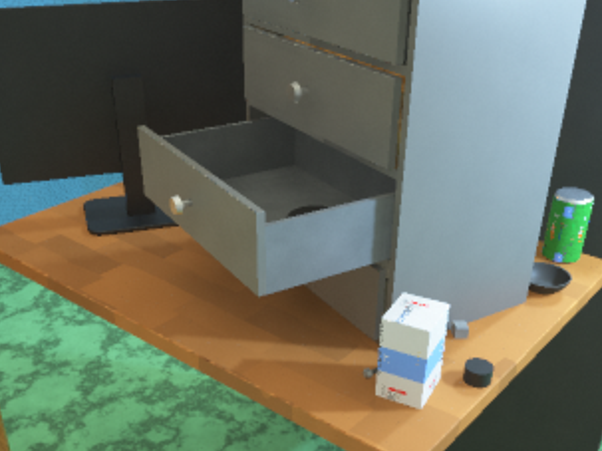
Looking through the camera, the box near (x=412, y=350) is about 92 cm away.
The monitor near (x=104, y=88) sits 139 cm from the camera.
The camera is separated from the can near (x=567, y=225) by 130 cm.
The camera sees the point at (x=521, y=197) at a depth of 110 cm.
